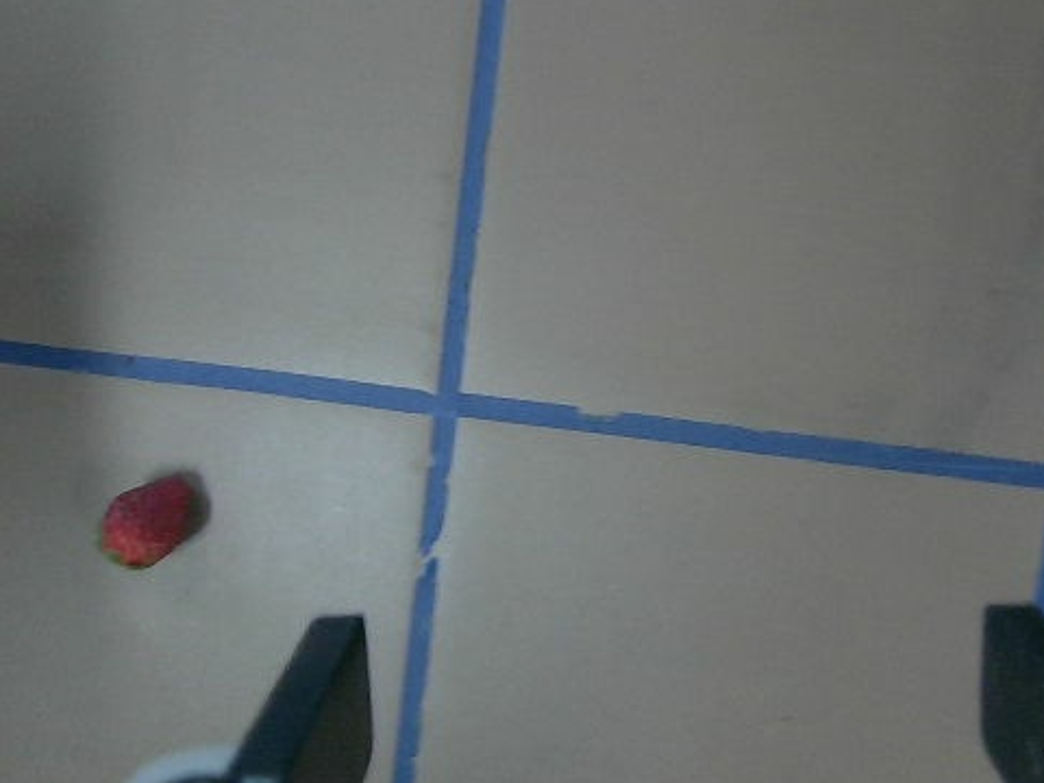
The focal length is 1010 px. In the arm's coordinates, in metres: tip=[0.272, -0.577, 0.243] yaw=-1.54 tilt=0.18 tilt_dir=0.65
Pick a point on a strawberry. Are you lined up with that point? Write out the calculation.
Strawberry: at (151, 518)
Going straight down, the gripper lands at: (695, 443)
Offset right in the picture ≈ -0.216 m
Offset up in the picture ≈ -0.026 m
Picture right, in the arm's axes = (cos(yaw), sin(yaw)) = (cos(-1.54), sin(-1.54)) = (0.031, -1.000)
Picture up, in the arm's axes = (-sin(yaw), cos(yaw)) = (1.000, 0.031)
Move = offset right × picture right + offset up × picture up = -0.216 × (0.031, -1.000) + (-0.026) × (1.000, 0.031) = (-0.033, 0.215) m
New position = tip + move = (0.272, -0.577) + (-0.033, 0.215) = (0.239, -0.362) m
Length of the move = √((-0.033)² + 0.215²) = 0.218 m
Lined up (within 0.02 m)? 0.218 ≥ 0.02, so no
